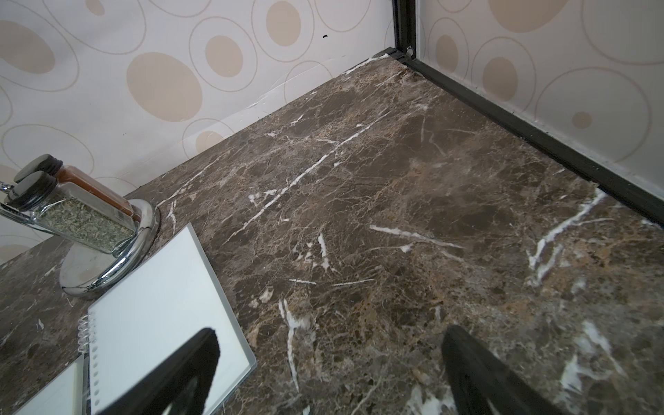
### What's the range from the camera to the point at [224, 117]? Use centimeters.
44.8 cm.

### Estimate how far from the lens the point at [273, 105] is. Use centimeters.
46.0 cm.

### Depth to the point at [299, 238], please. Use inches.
10.1 in.

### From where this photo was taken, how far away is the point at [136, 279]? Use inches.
11.6 in.

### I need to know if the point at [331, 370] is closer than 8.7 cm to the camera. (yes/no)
No.

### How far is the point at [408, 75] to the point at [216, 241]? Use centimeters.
35.9 cm.

